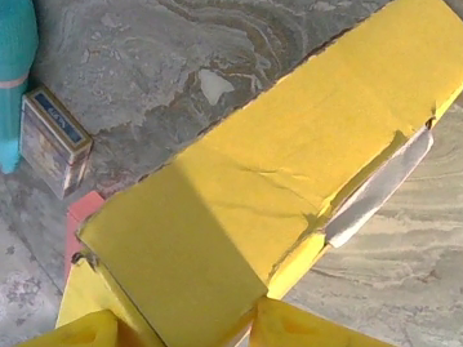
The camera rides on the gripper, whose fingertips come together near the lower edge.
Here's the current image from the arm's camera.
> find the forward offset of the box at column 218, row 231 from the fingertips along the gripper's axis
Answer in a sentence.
The forward distance from the fingertips along the gripper's pointing direction to the box at column 218, row 231 is 0.7 cm.
